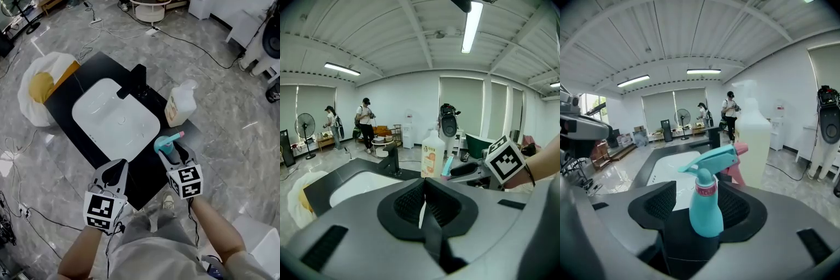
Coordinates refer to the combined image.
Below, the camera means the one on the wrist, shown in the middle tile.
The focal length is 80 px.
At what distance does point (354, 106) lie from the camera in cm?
343.0

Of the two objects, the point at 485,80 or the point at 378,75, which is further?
the point at 378,75

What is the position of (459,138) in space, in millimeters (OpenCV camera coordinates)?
(1144, -54, 2270)

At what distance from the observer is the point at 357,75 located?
2.47 meters

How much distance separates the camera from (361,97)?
331.8 centimetres

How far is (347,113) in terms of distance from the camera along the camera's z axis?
3185 millimetres

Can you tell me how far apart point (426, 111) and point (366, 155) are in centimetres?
242.6

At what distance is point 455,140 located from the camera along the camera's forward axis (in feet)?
7.47

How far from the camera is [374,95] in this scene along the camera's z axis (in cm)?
311.5

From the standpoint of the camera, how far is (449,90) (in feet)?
8.13

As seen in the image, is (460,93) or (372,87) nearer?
(460,93)

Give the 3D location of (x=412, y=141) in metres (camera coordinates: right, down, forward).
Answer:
(-0.267, 0.069, 2.962)

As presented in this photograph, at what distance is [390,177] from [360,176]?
186mm

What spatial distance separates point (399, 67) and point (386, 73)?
0.60m

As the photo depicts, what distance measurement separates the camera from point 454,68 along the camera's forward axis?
1965 millimetres

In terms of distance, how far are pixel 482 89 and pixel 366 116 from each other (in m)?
3.83

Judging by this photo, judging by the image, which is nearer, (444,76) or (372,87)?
(444,76)
